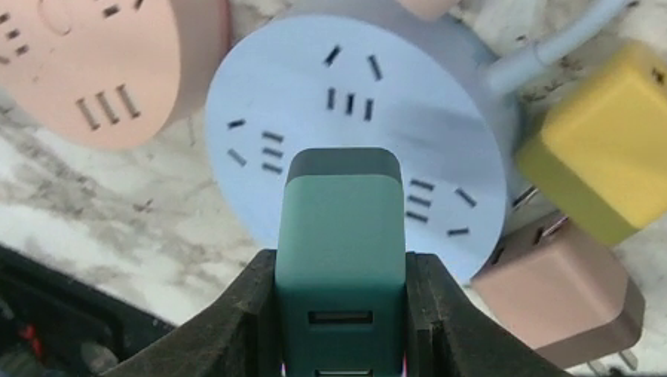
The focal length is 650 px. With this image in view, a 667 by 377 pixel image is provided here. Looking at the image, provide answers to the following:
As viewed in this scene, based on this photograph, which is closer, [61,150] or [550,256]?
[550,256]

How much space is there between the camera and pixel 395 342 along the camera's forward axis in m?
0.126

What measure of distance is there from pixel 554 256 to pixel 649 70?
0.209 feet

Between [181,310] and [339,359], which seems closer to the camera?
[339,359]

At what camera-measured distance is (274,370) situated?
0.134m

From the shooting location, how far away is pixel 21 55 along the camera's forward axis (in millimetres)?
252

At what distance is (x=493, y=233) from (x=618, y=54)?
0.210 ft

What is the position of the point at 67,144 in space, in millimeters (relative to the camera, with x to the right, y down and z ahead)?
(-126, -21, 316)

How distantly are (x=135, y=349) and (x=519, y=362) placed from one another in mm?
342

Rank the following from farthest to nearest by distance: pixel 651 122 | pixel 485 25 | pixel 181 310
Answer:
1. pixel 181 310
2. pixel 485 25
3. pixel 651 122

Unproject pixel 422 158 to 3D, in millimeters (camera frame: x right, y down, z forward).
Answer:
(27, -9, 195)

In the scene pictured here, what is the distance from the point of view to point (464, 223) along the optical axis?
20.0 centimetres

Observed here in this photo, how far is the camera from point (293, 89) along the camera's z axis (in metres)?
0.203

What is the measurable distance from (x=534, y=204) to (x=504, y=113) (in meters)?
0.045

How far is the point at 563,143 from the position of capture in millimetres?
174

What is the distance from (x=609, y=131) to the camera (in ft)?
0.547

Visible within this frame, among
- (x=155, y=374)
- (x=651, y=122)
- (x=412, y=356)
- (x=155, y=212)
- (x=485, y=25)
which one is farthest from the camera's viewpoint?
(x=155, y=212)

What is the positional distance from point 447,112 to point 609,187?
1.96 inches

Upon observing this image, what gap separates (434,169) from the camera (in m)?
0.195

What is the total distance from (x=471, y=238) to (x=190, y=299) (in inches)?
7.23

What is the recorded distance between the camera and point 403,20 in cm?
18.7

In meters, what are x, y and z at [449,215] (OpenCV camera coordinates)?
(0.037, 0.009, 0.201)

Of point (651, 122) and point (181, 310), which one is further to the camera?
point (181, 310)
